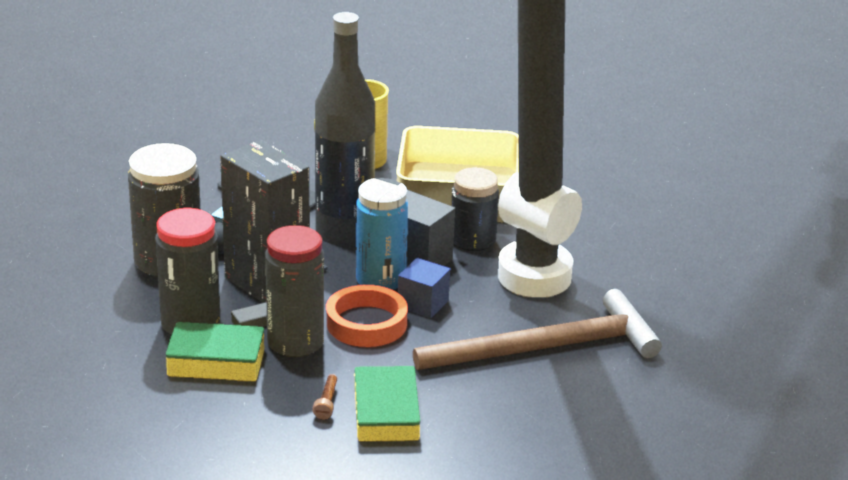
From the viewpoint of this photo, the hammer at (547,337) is 1.9 m away.
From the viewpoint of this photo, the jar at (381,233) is 2.0 m away.
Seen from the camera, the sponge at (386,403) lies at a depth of 1.8 m.
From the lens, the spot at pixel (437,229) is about 2.0 m away.
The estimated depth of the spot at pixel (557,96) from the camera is 1.9 m.
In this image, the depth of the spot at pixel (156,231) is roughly 2.0 m.
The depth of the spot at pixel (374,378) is 1.8 m.
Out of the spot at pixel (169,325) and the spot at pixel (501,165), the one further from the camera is the spot at pixel (501,165).
